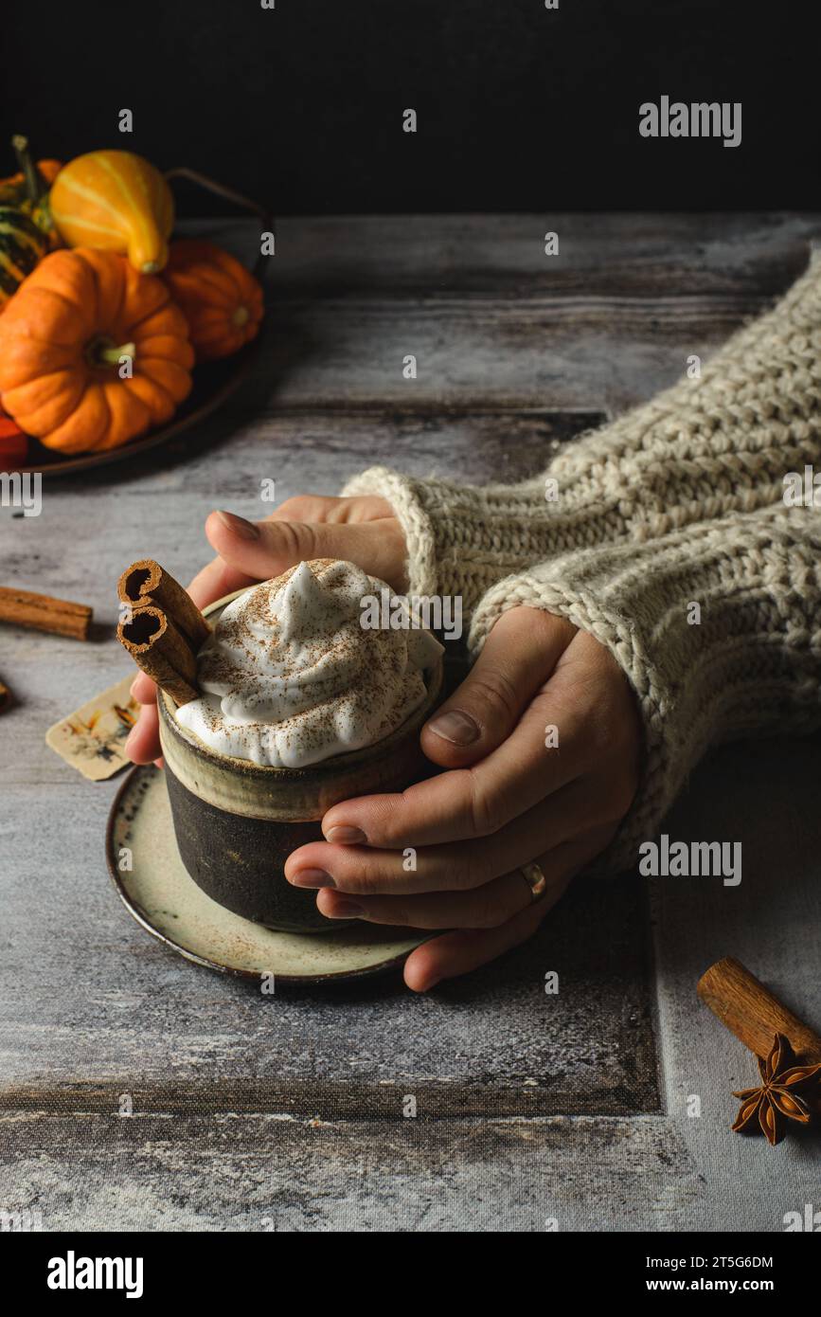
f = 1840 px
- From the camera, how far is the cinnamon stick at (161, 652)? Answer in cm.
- 58.5 cm
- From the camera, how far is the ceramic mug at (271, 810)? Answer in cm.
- 61.0 cm
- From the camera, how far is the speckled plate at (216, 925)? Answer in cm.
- 66.2 cm
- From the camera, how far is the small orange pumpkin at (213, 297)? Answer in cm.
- 95.4 cm
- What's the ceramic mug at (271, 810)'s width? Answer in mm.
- 103 mm
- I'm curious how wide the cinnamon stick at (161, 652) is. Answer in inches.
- 0.7 in
